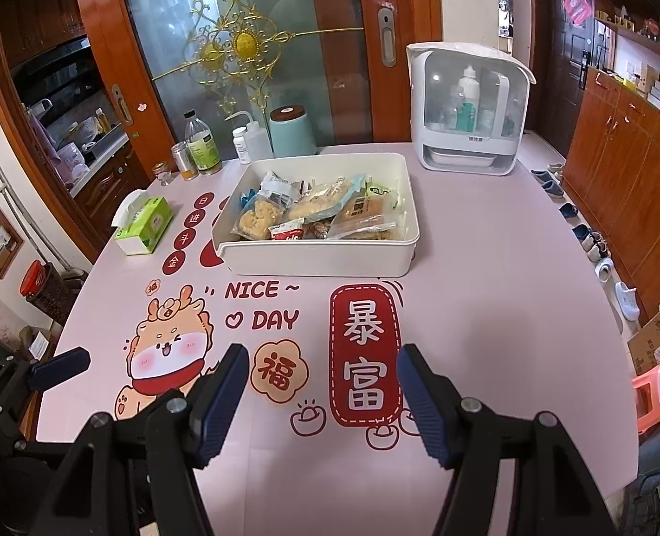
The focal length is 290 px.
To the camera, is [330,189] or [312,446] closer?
[312,446]

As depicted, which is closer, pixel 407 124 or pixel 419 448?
pixel 419 448

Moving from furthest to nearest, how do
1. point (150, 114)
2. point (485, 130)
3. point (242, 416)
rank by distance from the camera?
1. point (150, 114)
2. point (485, 130)
3. point (242, 416)

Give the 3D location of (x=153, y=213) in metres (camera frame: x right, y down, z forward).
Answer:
(-0.396, -0.124, 0.541)

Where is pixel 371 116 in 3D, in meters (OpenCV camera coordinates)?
(0.115, -0.414, 0.691)

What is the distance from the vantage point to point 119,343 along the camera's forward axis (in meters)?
0.40

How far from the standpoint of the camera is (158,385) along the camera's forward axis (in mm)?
351

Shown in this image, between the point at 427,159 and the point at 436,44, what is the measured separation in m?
0.27

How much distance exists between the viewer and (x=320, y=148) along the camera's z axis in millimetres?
731

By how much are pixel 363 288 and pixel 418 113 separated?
390 mm

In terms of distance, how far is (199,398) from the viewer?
0.265ft

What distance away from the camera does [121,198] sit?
4.451 ft

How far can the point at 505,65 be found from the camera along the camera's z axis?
38.4 cm

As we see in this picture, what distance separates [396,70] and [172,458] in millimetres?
785

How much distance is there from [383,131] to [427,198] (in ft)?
0.98

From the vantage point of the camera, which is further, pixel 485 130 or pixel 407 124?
pixel 407 124

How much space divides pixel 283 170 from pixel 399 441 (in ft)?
1.72

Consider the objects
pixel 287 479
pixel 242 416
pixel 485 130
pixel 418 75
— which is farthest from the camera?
pixel 485 130

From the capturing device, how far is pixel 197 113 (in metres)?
0.68

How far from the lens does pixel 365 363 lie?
35.0 centimetres

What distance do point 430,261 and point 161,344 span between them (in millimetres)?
465

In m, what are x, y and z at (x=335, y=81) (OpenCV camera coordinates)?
(0.018, -0.491, 0.633)

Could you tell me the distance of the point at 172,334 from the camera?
40.8 cm
